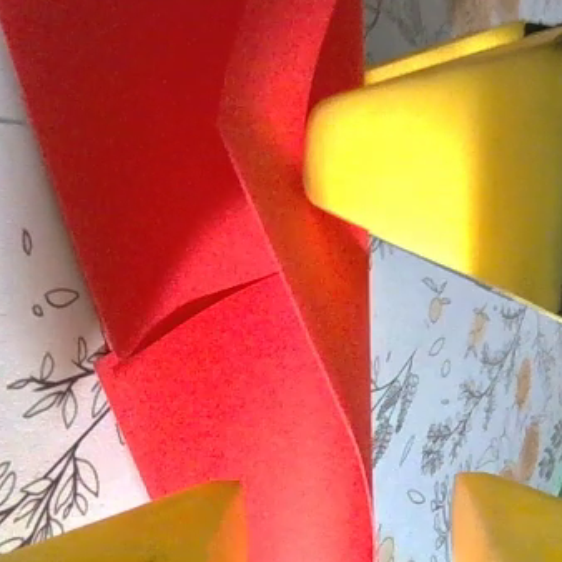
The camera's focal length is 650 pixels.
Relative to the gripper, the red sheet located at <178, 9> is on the left.
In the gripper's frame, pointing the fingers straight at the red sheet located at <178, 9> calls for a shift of 28 mm to the left and 65 mm up.
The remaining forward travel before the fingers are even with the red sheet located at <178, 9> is 42 mm.
